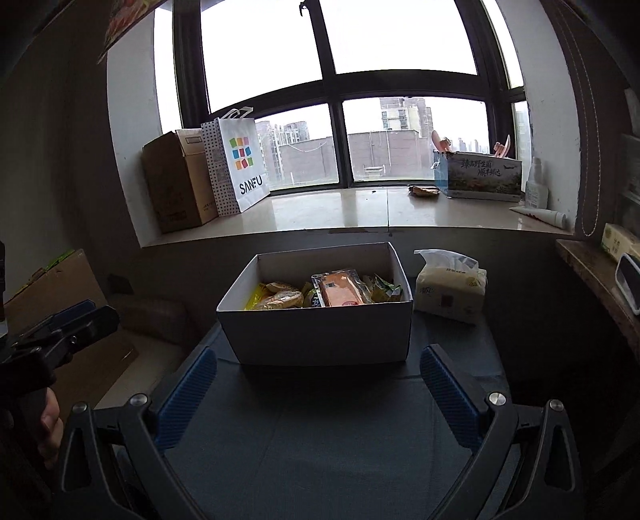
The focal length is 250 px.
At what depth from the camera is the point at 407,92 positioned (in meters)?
0.756

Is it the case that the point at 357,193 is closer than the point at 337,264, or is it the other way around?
the point at 337,264

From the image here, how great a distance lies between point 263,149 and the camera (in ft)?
3.535

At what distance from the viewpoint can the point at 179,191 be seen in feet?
2.616

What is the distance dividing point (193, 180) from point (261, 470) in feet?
2.959

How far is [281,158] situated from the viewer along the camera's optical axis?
1087 millimetres

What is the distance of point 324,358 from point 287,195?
2.923ft

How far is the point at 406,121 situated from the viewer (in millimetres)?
853

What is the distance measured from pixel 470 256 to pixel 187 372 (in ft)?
1.976

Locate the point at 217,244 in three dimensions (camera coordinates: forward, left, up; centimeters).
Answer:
(68.9, 29.1, 9.7)

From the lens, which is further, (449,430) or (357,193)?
(357,193)

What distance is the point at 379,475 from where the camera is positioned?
21.2 centimetres

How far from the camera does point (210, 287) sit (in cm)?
78.9

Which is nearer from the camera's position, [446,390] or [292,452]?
[446,390]

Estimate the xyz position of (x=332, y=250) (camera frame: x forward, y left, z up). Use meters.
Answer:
(0.504, -0.036, 0.054)

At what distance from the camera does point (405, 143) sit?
90.8 cm

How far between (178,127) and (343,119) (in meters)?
0.845

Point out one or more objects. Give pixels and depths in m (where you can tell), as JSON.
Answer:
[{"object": "tube", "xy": [540, 213]}, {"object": "brown carton", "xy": [176, 183], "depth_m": 0.782}, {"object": "pale window ledge", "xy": [340, 211]}, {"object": "yellow wrapper", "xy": [253, 299]}, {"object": "printed blue box", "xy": [480, 175], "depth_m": 0.644}, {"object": "white bottle", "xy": [536, 185]}]
